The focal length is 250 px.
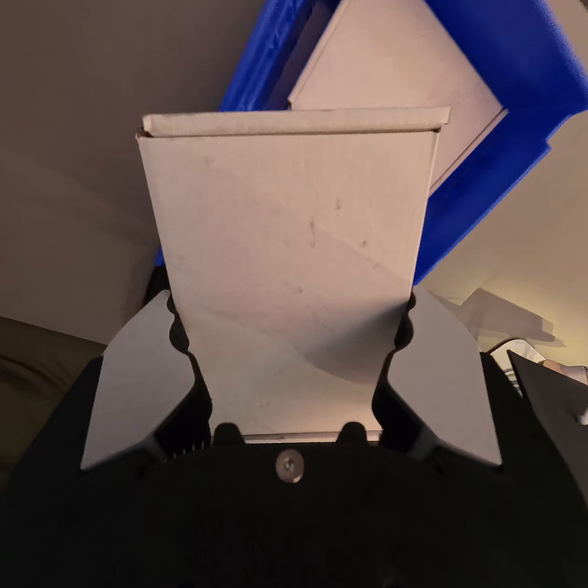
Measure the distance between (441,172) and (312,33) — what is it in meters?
0.167

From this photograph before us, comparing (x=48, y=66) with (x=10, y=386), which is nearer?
(x=48, y=66)

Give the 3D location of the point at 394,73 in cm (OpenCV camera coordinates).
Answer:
(7.8, -17.1, 19.2)

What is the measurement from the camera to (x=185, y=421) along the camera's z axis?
6.7cm

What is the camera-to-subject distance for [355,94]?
0.197m

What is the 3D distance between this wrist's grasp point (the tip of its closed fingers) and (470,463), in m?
0.109

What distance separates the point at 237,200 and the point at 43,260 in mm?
358

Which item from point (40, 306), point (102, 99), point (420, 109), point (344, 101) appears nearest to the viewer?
point (420, 109)

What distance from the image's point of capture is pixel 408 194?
0.295 ft

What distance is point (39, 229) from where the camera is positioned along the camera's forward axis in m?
0.284

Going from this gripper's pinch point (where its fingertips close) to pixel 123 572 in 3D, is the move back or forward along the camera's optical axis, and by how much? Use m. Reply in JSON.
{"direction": "back", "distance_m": 0.107}

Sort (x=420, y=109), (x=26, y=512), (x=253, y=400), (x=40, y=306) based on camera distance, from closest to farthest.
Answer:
(x=26, y=512)
(x=420, y=109)
(x=253, y=400)
(x=40, y=306)

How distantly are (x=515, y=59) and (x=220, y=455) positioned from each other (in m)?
0.294

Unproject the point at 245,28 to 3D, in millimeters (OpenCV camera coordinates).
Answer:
(-42, -229, 212)

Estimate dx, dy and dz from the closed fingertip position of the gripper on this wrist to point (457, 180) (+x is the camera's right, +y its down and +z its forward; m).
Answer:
(0.161, -0.104, 0.096)

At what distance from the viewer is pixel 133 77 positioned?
224 millimetres

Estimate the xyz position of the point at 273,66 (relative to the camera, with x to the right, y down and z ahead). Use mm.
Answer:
(-16, -179, 195)

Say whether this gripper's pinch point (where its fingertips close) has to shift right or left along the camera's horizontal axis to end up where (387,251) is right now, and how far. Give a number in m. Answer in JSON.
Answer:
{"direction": "right", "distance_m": 0.039}

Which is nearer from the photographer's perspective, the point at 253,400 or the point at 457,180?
the point at 253,400

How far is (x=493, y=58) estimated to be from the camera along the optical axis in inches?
7.24

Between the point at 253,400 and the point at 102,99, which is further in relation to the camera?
the point at 102,99

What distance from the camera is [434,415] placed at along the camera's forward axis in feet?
0.208

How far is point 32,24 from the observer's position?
0.202 m

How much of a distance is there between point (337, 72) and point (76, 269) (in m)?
0.359

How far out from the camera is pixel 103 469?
0.054 meters

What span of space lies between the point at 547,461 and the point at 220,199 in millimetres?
114
